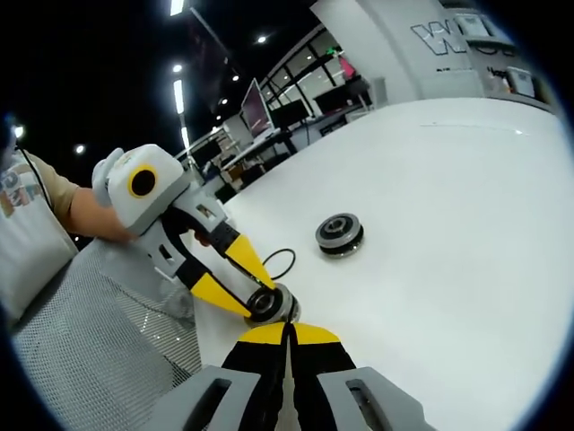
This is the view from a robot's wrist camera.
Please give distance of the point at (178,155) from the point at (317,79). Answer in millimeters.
That's roughly 3576 mm.
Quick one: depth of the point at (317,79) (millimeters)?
I'd estimate 2698 mm.
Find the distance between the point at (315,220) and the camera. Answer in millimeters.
The depth is 228 mm.
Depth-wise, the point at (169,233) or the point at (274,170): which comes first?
That's the point at (169,233).
